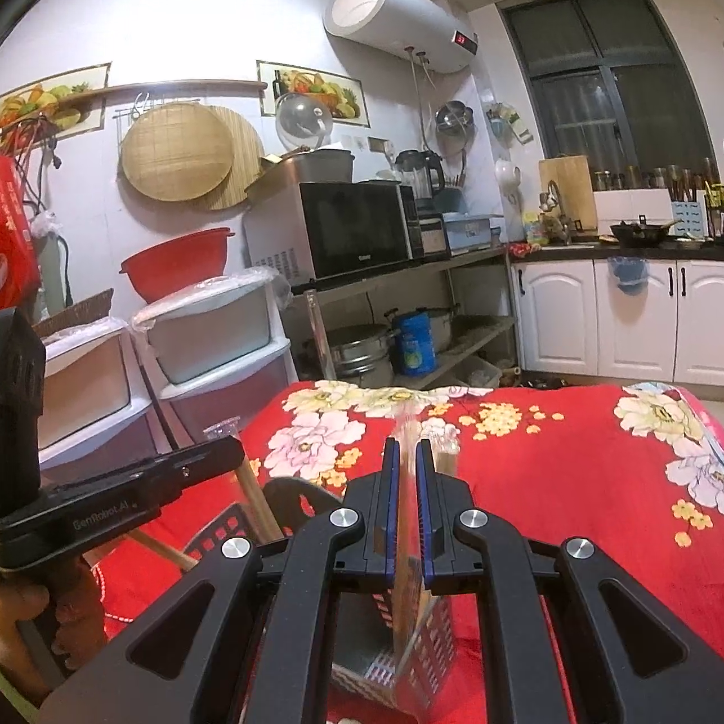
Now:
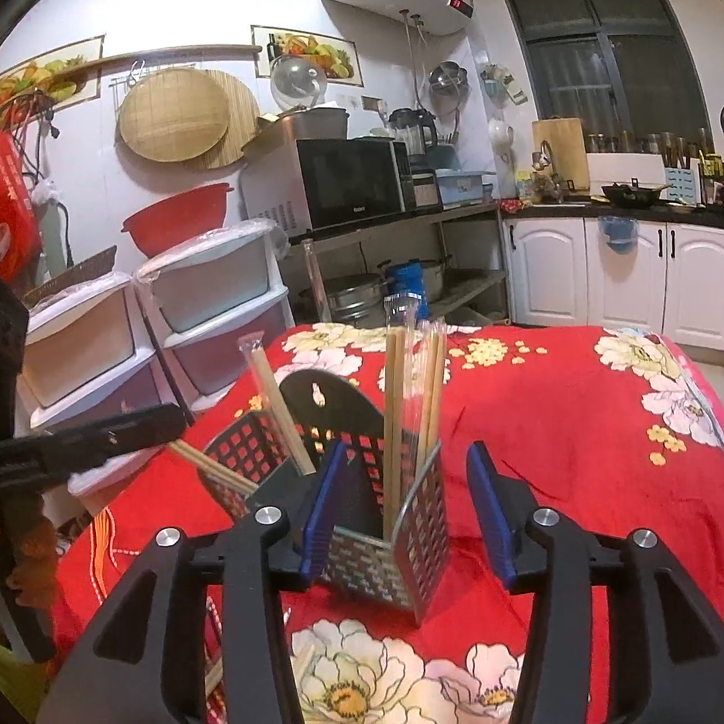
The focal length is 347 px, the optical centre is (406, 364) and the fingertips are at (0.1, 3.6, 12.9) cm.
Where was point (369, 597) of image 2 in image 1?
[369, 700]
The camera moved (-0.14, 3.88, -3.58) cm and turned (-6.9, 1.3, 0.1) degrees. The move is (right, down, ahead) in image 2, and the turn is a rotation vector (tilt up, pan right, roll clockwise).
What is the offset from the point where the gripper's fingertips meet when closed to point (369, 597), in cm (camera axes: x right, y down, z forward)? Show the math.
Match in image 1: (369, 700)
Lens distortion: too large to triangulate
Depth ≈ 21.4 cm
Right of the camera ≈ -2.7 cm
Down from the camera ≈ 17.3 cm
Offset = (right, down, depth) - fingertips = (-2.7, 17.3, 21.4) - (0.1, 3.6, 12.9) = (-2.8, 13.7, 8.5) cm
Between the fingers? no
